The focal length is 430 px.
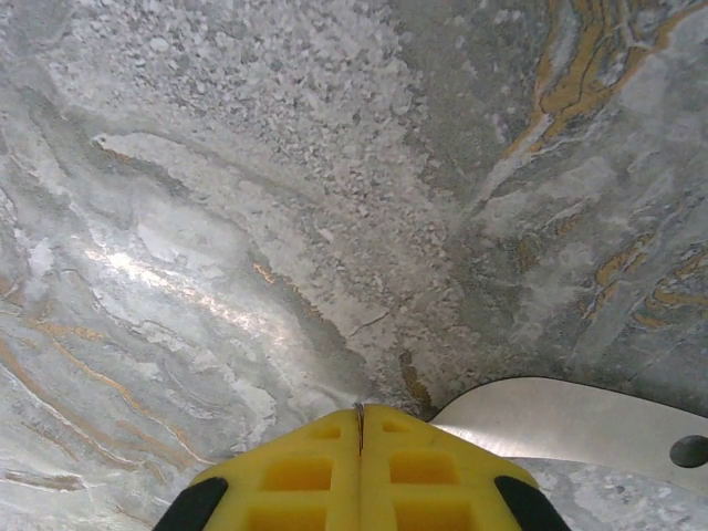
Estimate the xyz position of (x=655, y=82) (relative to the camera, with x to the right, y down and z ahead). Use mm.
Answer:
(53, -33, 76)

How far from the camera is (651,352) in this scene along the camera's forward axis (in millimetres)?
93

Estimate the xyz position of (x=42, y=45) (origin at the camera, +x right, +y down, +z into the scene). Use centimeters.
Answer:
(-6.2, -4.3, 8.4)

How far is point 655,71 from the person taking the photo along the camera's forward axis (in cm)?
7.5

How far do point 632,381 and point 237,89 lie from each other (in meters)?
0.105

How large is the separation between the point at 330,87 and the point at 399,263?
0.124ft

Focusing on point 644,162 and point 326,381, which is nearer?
point 644,162

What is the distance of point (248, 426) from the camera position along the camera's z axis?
111 mm

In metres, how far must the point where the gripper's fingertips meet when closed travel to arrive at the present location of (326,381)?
0.015

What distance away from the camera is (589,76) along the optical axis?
0.252 feet

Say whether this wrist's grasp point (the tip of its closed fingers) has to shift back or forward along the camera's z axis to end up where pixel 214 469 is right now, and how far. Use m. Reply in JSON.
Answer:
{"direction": "back", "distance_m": 0.026}

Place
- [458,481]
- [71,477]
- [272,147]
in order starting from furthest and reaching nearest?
1. [71,477]
2. [272,147]
3. [458,481]

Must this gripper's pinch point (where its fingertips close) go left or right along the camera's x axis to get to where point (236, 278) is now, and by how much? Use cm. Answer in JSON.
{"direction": "left", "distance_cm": 2.8}

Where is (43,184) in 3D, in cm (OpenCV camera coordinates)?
(-6.9, -1.8, 9.4)

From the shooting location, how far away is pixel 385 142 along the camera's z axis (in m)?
0.084

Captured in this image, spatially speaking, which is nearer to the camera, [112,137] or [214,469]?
[214,469]

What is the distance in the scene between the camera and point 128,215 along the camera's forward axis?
9.5 centimetres

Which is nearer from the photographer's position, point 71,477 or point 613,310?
point 613,310

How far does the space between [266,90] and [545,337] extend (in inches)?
3.07

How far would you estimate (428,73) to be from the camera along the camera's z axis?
7.9 centimetres

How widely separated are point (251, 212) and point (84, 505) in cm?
10.7

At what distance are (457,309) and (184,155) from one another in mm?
66

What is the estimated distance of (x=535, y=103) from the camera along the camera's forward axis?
79 millimetres

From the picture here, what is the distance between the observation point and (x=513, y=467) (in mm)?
65

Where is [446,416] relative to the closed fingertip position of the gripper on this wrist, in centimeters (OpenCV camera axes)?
(2.1, 0.1, 1.0)

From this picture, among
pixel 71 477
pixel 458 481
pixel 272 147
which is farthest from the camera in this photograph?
pixel 71 477

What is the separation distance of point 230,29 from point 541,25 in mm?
56
